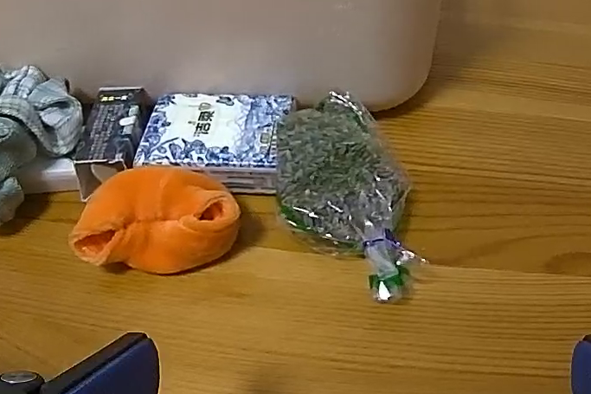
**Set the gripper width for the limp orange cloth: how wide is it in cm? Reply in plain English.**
The breadth of the limp orange cloth is about 4 centimeters.

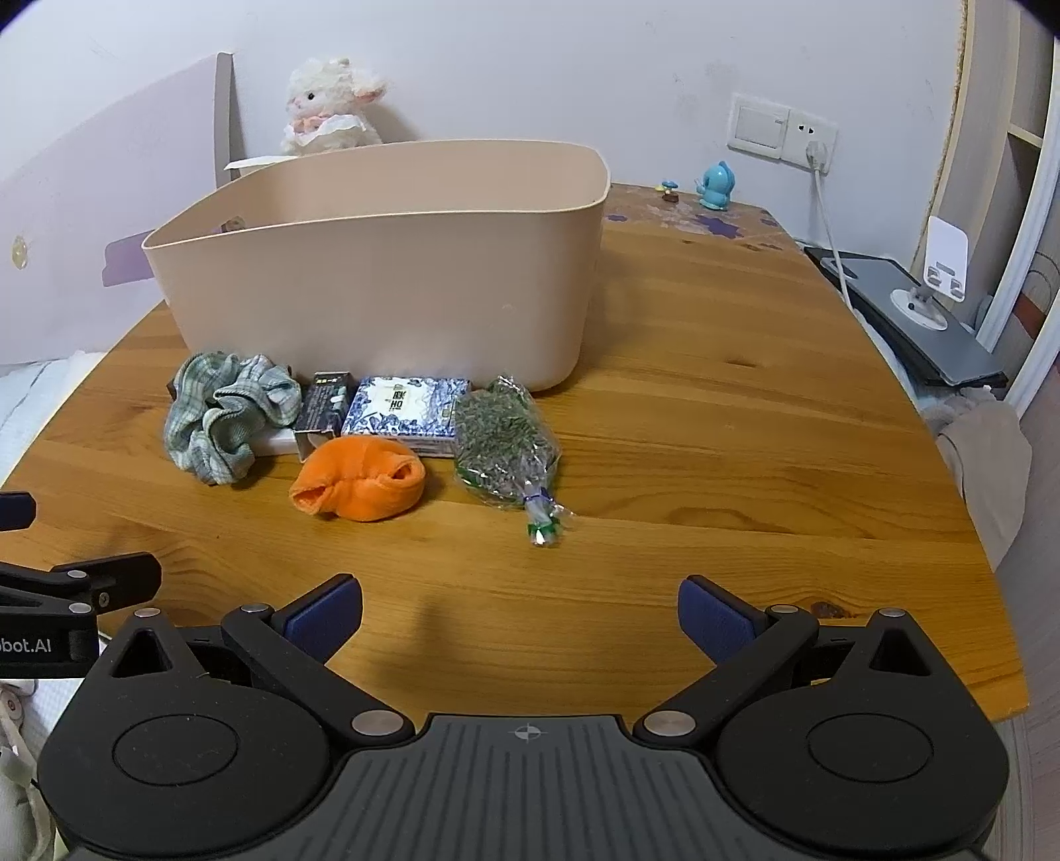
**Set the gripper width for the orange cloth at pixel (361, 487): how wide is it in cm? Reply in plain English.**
The breadth of the orange cloth at pixel (361, 487) is about 4 centimeters.

